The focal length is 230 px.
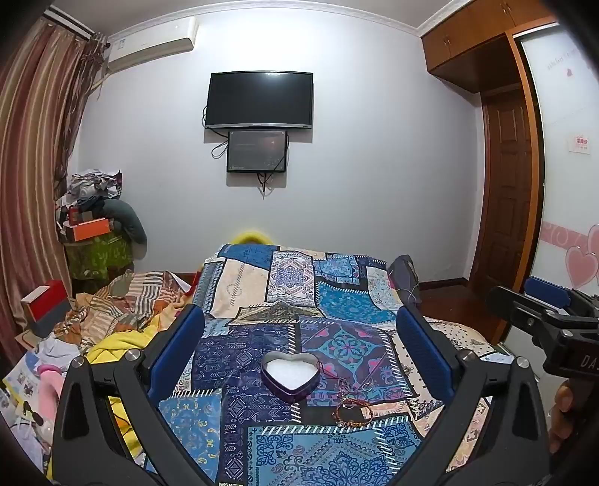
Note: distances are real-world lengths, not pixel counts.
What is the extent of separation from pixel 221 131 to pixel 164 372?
1.657m

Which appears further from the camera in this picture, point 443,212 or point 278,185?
point 443,212

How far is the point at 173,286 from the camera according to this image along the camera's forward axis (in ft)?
3.176

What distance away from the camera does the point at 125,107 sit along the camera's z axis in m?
1.225

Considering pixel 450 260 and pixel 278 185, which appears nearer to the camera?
pixel 278 185

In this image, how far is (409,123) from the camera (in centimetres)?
152.8

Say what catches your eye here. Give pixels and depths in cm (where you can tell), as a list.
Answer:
- wall-mounted TV (260,99): 132.4 cm
- heart-patterned wardrobe panel (573,243)
- heart-shaped tin (290,374): 33.8 cm
- wooden door (505,187)
- jewelry (352,406): 29.2 cm

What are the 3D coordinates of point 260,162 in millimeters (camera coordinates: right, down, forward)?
(-259, -519, 1431)

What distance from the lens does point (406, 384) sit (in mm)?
333

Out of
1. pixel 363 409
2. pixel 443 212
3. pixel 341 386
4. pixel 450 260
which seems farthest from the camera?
pixel 450 260

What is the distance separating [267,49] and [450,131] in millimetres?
1692

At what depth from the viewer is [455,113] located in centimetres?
153.6

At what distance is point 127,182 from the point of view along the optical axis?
1.392 meters

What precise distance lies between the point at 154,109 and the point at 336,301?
71.81 inches

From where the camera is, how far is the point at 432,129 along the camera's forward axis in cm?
155.6

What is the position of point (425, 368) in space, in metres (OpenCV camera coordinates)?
(0.052, 0.053, 0.074)

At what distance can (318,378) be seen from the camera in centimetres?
34.0

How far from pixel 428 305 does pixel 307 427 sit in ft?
6.034
